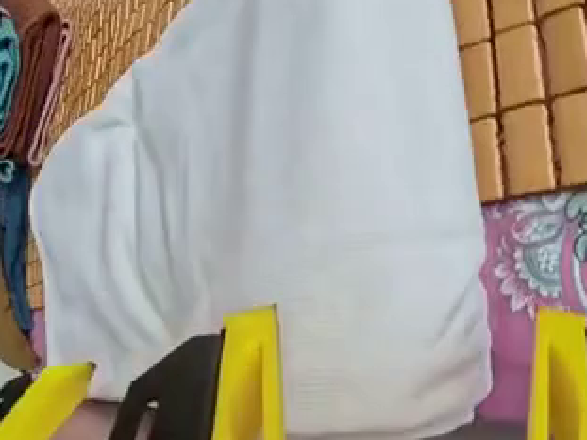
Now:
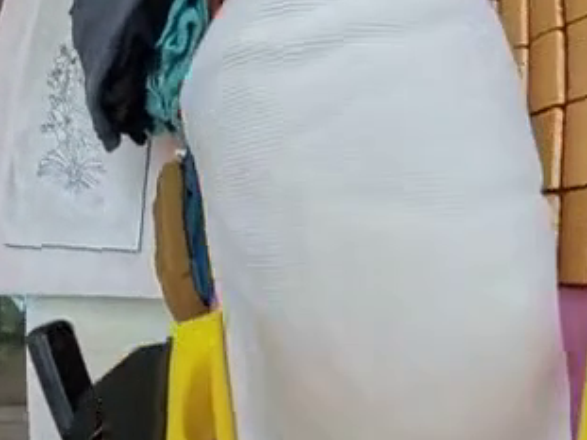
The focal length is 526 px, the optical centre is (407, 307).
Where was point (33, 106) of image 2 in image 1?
out of view
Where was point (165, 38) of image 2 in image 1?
out of view
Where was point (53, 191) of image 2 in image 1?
out of view
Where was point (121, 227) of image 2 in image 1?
out of view
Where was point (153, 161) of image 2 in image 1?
out of view
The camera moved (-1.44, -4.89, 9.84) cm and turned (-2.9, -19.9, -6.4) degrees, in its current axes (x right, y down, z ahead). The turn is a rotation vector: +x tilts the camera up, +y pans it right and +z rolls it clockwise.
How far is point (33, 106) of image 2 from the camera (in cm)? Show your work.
Same point in image 1: out of view, so can't triangulate
Depth ~ 98.0 cm
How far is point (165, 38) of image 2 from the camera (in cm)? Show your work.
Same point in image 1: out of view, so can't triangulate
Depth ~ 64.8 cm
